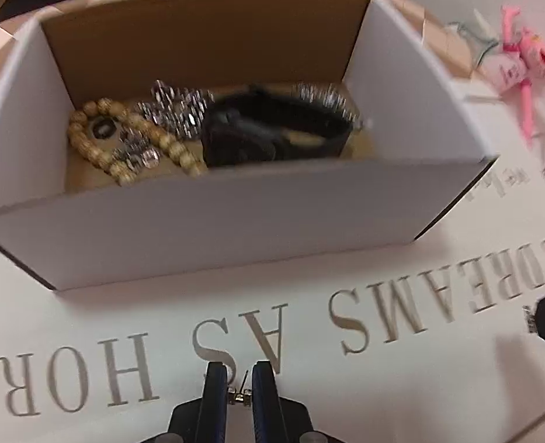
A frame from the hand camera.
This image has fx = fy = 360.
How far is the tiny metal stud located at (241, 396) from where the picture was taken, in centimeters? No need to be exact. 13
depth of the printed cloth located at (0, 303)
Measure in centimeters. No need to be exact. 13
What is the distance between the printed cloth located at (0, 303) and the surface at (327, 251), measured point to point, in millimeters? 158
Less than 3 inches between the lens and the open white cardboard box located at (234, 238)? No.
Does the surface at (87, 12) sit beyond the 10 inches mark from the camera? No.
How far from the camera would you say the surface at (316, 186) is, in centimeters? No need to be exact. 11
